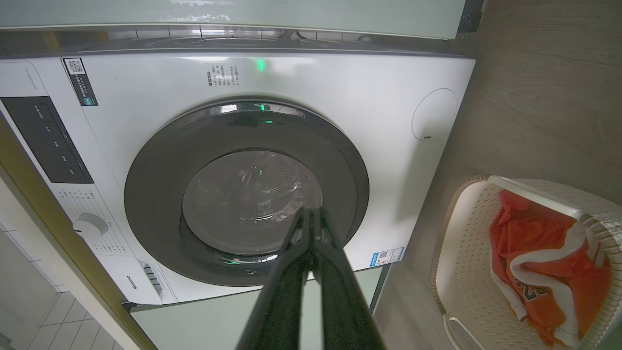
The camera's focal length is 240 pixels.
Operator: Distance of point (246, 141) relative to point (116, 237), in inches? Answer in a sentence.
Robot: The distance separating point (116, 237) and point (246, 141) is roughly 15.2 inches.
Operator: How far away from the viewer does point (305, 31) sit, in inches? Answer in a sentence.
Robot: From the lens, point (305, 31) is about 15.4 inches away.
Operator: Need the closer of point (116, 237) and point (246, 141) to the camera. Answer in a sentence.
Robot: When point (116, 237) and point (246, 141) are compared by distance to the camera, the closer is point (246, 141).
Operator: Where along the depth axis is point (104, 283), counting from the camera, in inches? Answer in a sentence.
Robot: The camera is separated from point (104, 283) by 23.4 inches.
